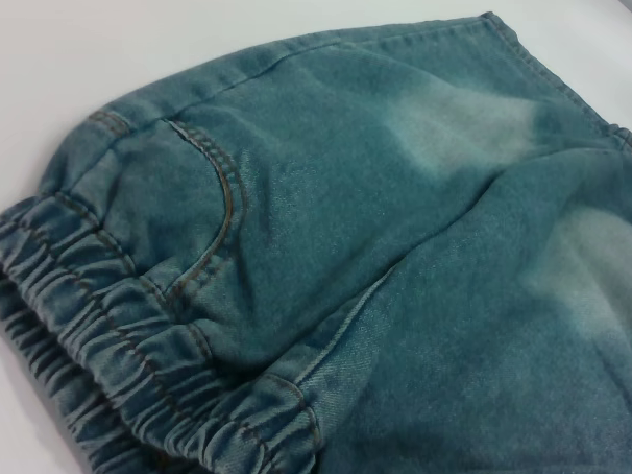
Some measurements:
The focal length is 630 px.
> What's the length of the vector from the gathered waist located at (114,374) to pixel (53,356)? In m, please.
0.022 metres.
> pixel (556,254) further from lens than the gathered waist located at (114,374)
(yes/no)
Yes.
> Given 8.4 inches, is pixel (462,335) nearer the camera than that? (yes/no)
No.
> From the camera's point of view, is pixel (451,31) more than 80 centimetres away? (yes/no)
No.
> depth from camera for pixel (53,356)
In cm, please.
21.0 centimetres.
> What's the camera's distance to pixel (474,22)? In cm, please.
53.8 centimetres.
